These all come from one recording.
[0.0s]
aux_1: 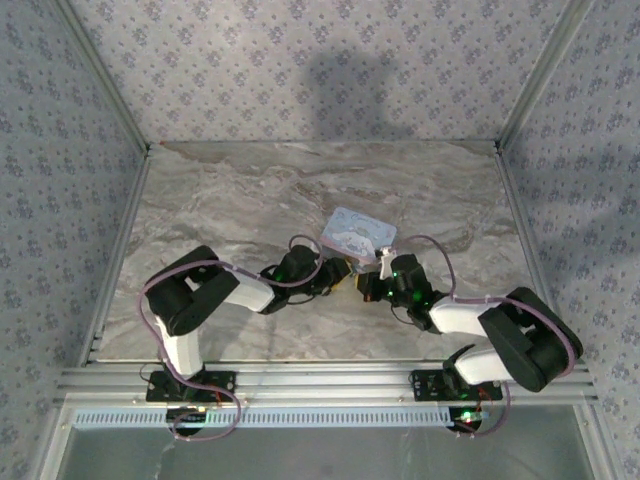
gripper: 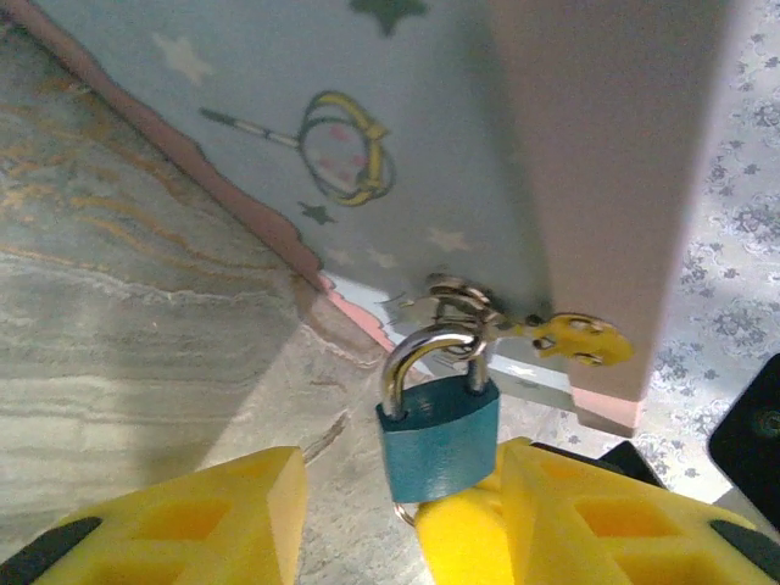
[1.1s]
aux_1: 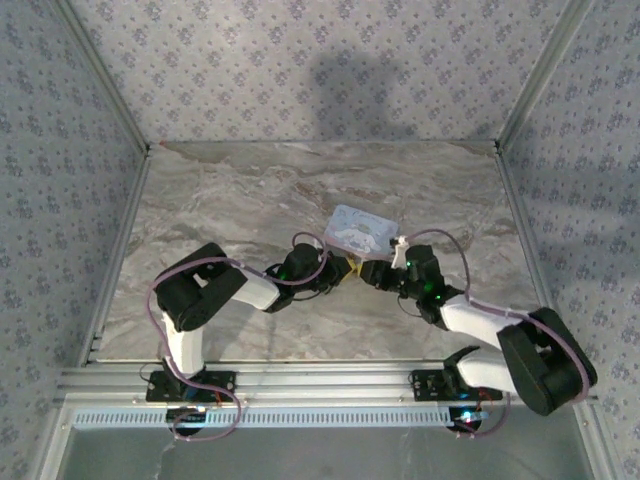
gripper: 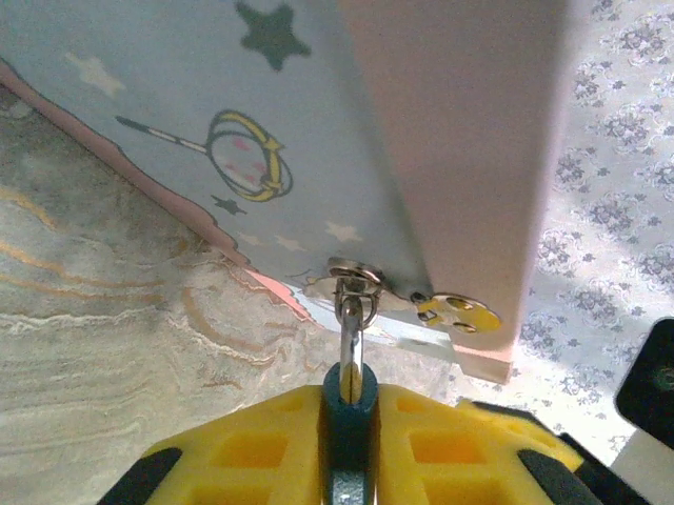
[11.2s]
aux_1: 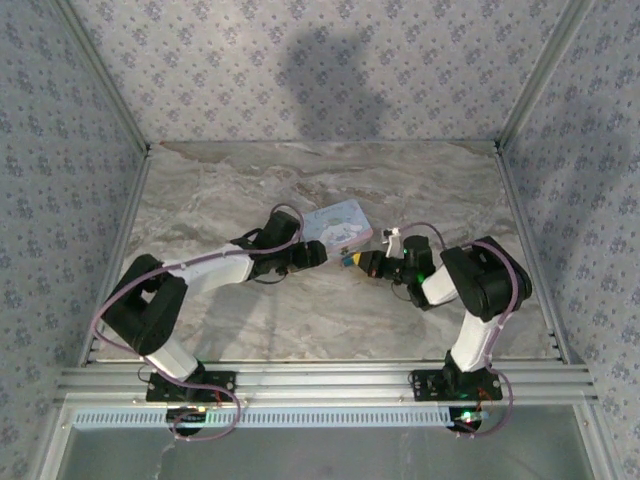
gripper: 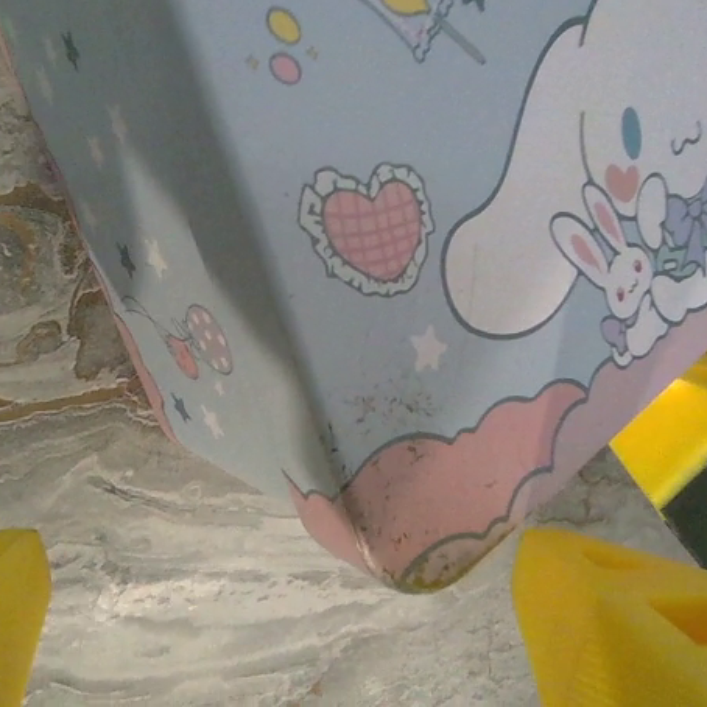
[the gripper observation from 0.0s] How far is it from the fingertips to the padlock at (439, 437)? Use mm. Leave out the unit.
10

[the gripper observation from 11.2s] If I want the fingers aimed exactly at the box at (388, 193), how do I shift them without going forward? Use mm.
right 12, then up 56

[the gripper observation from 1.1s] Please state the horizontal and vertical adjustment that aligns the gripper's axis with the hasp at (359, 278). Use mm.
right 2, then up 34

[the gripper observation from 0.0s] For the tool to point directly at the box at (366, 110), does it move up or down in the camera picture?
up

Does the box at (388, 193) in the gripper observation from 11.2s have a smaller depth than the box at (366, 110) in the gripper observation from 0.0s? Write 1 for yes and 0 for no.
0

